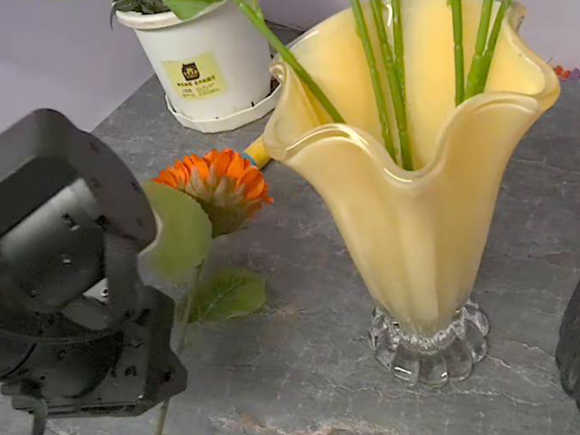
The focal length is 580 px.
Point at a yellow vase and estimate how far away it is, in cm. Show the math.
Location: (412, 220)
Endpoints: (264, 139), (494, 205)
Apparent size = sqrt((494 - 264)^2 + (205 - 139)^2) = 239 px
True size: about 13.1 cm
Depth = focal length * true size / apparent size = 580 * 13.1 / 239 = 31.8 cm
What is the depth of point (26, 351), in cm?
26.9
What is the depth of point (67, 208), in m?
0.225
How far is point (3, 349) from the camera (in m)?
0.259
